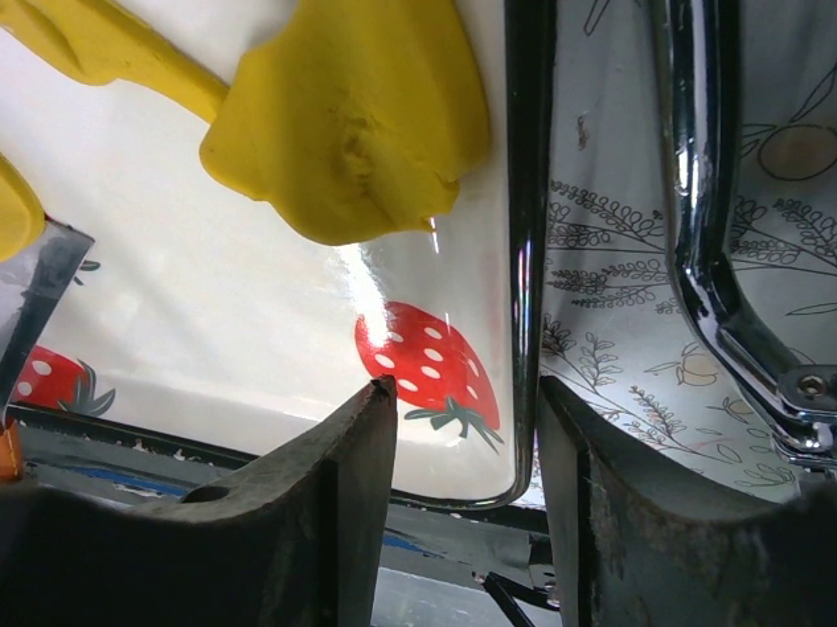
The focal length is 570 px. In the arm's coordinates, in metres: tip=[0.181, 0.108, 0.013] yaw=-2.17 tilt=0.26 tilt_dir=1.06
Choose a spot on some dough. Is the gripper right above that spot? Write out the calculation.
Dough: at (348, 136)
Going straight down, the gripper lands at: (471, 367)
Offset right in the picture ≈ -0.019 m
Offset up in the picture ≈ 0.073 m
Picture right, in the arm's axes = (cos(yaw), sin(yaw)) = (cos(-2.17), sin(-2.17)) = (-0.564, -0.826)
Picture up, in the arm's axes = (-sin(yaw), cos(yaw)) = (0.826, -0.564)
Move = offset right × picture right + offset up × picture up = -0.019 × (-0.564, -0.826) + 0.073 × (0.826, -0.564) = (0.071, -0.025) m
Goal = tip + move = (0.181, 0.108) + (0.071, -0.025) = (0.252, 0.083) m
Length of the move = √(0.071² + (-0.025)²) = 0.075 m
Lined up (within 0.02 m)? 0.075 ≥ 0.02, so no
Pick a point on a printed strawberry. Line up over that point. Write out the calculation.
Printed strawberry: at (56, 385)
Going straight down, the gripper lands at: (471, 367)
Offset right in the picture ≈ -0.183 m
Offset up in the picture ≈ -0.076 m
Picture right, in the arm's axes = (cos(yaw), sin(yaw)) = (cos(-2.17), sin(-2.17)) = (-0.564, -0.826)
Picture up, in the arm's axes = (-sin(yaw), cos(yaw)) = (0.826, -0.564)
Move = offset right × picture right + offset up × picture up = -0.183 × (-0.564, -0.826) + (-0.076) × (0.826, -0.564) = (0.040, 0.194) m
Goal = tip + move = (0.181, 0.108) + (0.040, 0.194) = (0.221, 0.302) m
Length of the move = √(0.040² + 0.194²) = 0.198 m
Lined up before moving (within 0.02 m)? 0.198 ≥ 0.02, so no
